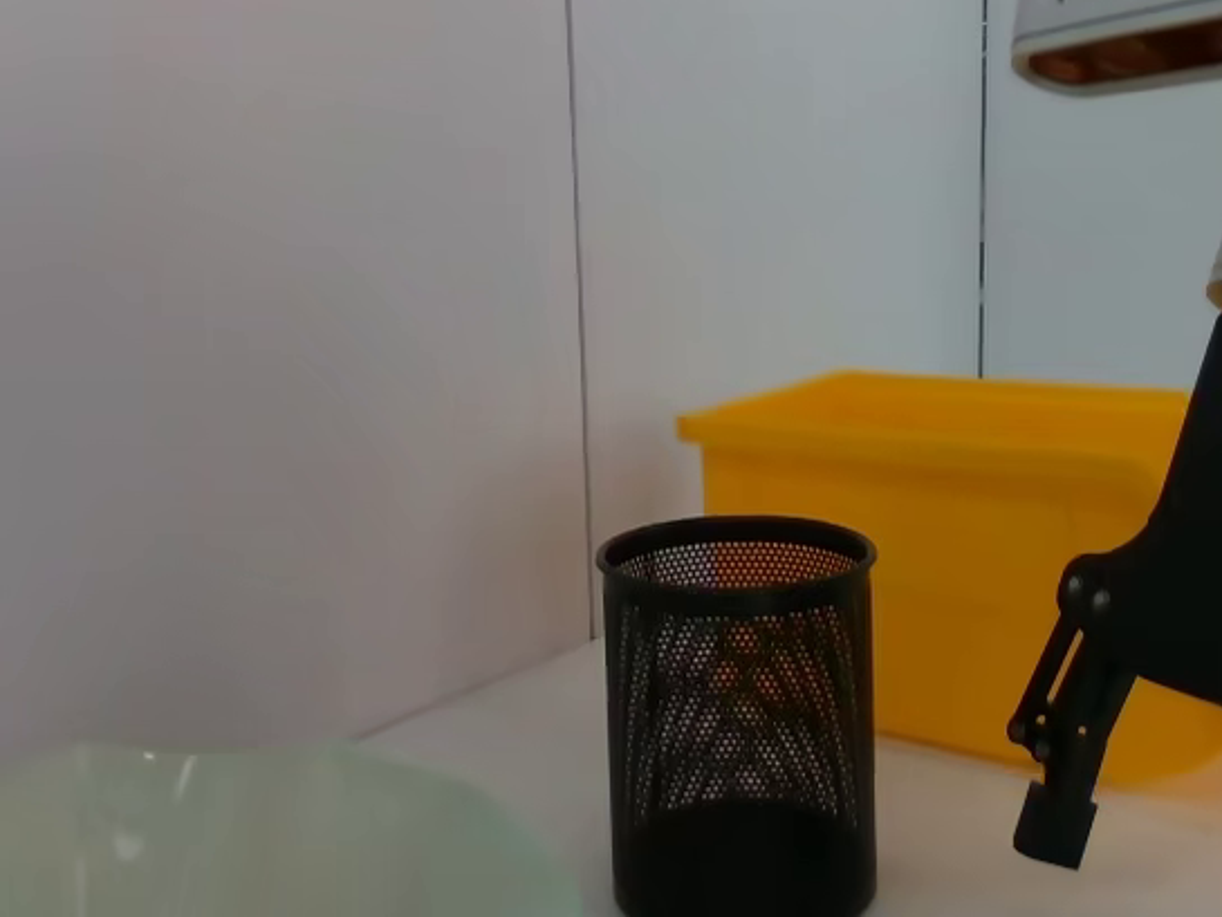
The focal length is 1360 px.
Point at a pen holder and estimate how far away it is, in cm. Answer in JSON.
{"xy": [736, 716], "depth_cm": 37.2}
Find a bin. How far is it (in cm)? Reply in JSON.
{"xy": [987, 536], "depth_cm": 47.1}
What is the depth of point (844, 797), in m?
0.385
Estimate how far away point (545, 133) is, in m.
0.591
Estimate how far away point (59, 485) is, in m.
0.428
